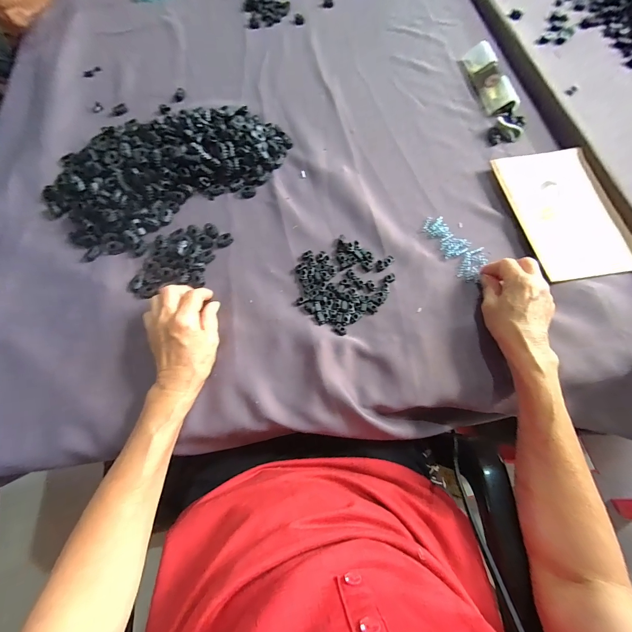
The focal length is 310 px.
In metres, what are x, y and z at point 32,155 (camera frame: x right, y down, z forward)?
(-0.440, -0.249, 0.475)

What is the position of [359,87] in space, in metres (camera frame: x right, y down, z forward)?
(0.079, -0.411, 0.552)

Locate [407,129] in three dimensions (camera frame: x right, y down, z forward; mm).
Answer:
(148, -303, 497)

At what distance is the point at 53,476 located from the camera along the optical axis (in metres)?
0.813

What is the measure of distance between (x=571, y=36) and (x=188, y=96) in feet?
2.352

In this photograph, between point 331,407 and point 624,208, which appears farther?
point 624,208

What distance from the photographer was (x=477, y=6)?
25.72 inches

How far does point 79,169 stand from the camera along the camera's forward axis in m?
0.459

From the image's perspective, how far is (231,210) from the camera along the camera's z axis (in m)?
0.450

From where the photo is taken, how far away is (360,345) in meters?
0.364

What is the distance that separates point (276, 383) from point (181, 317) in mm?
125

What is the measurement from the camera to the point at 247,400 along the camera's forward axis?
1.125 feet

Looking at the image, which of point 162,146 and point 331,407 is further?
point 162,146

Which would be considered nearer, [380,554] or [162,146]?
[380,554]

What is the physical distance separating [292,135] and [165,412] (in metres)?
0.454

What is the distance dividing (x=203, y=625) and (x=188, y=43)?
874mm

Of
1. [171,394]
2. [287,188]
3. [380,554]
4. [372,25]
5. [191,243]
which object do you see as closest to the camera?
[380,554]

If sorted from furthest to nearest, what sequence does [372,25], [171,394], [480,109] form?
[372,25], [480,109], [171,394]

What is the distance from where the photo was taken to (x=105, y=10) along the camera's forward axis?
634mm

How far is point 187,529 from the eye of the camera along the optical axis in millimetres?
329

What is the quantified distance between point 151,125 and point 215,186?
15.1cm

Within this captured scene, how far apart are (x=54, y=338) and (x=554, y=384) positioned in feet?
1.838

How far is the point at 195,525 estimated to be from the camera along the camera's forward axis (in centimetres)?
32.7
